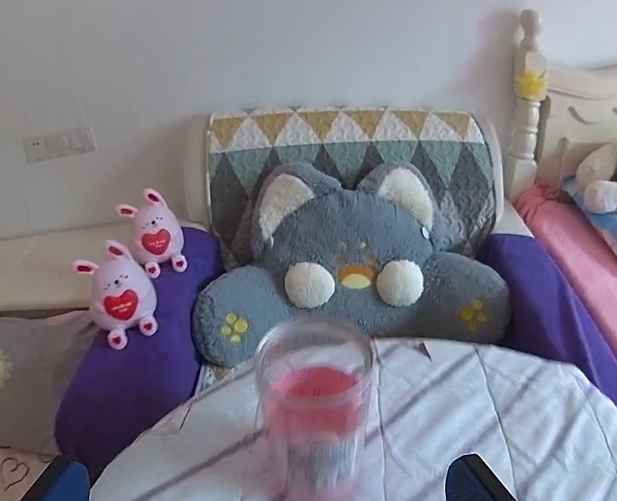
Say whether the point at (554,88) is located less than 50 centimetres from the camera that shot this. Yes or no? No
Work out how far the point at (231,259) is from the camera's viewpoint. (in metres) 0.995
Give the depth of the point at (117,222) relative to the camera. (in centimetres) 128.4
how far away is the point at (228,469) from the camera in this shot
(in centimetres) 30.5
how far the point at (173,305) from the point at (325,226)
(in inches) 13.1
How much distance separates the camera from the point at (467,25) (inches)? 37.8
